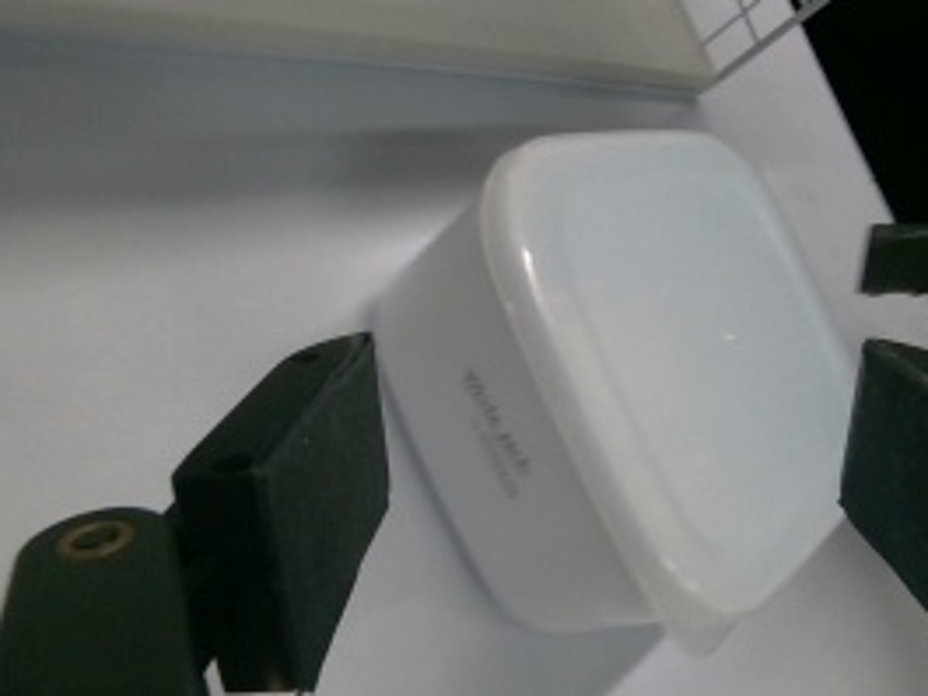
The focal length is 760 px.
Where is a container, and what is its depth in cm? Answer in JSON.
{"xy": [614, 365], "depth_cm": 15.4}
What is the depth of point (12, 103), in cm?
15.3
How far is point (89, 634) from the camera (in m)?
0.061
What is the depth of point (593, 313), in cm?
15.5
